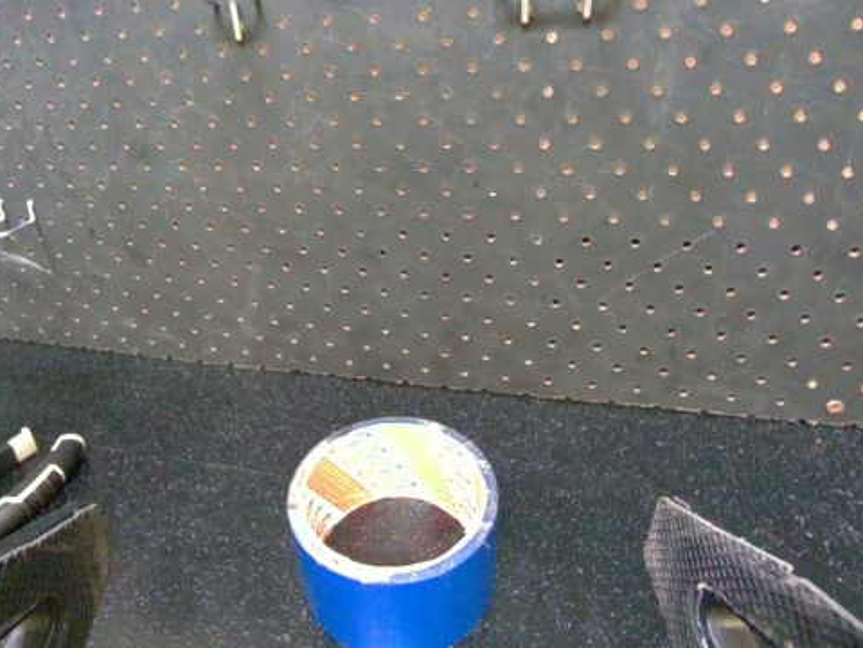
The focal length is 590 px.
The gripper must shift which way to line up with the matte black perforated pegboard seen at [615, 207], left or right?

Looks like right.

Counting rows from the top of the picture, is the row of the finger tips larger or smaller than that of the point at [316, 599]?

The row number is smaller for the finger tips.

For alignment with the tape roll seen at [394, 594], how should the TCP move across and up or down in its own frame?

The gripper should go 4 mm right and 113 mm down.

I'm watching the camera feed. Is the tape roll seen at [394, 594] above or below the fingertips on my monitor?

In the frame, the tape roll seen at [394, 594] is below the fingertips.

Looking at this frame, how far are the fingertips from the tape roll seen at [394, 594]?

It measures 133 mm.

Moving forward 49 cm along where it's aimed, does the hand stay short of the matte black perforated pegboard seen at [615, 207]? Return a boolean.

False

